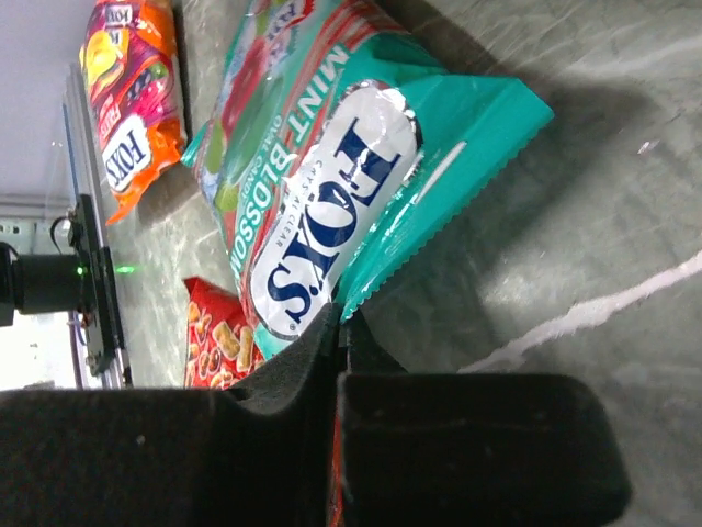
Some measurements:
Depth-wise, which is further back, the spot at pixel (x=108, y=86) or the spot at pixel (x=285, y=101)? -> spot at pixel (x=108, y=86)
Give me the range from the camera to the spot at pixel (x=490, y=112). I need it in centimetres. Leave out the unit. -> 10.2
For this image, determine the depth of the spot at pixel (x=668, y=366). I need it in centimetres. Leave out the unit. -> 9.7
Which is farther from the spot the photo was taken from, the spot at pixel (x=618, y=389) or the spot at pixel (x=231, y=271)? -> spot at pixel (x=231, y=271)
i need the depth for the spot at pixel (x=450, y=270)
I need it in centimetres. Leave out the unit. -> 14.0
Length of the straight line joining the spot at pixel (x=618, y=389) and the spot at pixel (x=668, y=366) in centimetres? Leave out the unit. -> 1.3
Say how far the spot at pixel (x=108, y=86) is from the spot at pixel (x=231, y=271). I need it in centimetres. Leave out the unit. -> 17.0
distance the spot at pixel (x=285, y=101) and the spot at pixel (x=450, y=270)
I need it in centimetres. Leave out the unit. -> 7.8
